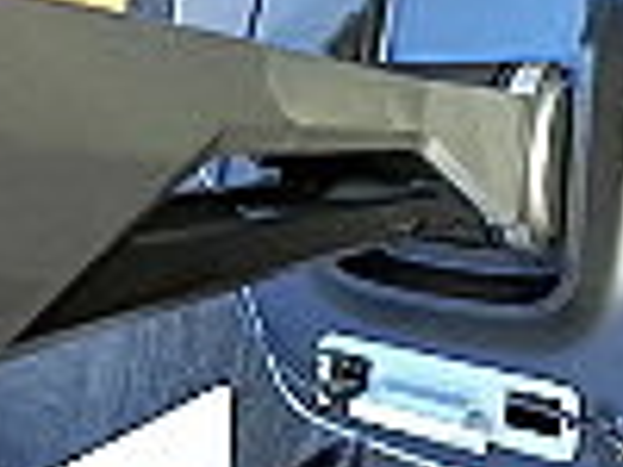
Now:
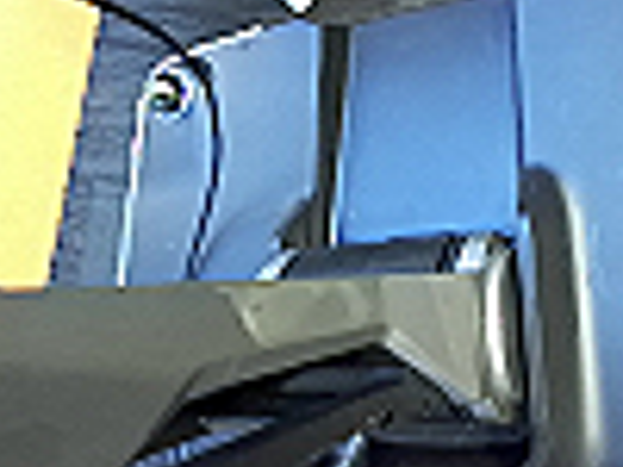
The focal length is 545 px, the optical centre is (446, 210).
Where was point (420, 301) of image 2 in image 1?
[463, 115]
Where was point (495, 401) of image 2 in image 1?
[530, 230]
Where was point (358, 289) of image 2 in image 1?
[399, 89]
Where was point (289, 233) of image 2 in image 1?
[338, 47]
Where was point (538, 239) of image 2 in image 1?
[600, 74]
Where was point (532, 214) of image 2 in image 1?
[598, 46]
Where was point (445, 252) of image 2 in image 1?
[496, 77]
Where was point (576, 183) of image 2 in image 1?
out of view
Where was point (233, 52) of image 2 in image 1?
out of view
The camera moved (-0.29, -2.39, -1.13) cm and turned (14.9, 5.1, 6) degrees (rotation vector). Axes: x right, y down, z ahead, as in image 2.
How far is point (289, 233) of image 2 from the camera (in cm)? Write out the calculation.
Match in image 1: (338, 47)
Lens distortion: small
Corrected for the turn = (338, 47) rotated by (-14.9, -5.1, -6) degrees = (283, 206)
Parallax in y = 206 - 233 = -27 px
Pixels from centre = 206 - 210 = -4 px
Depth = (focal length * move down - pixels from centre * move ahead) / parallax = (545 * (-2.39) - (-4) * (-1.13)) / (-27) = (-1302.55 - 4.52) / (-27) = -1307.07 / (-27) = 48.4 cm
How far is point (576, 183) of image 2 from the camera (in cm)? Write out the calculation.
Match in image 1: out of view, so can't triangulate
Depth: about 40.4 cm
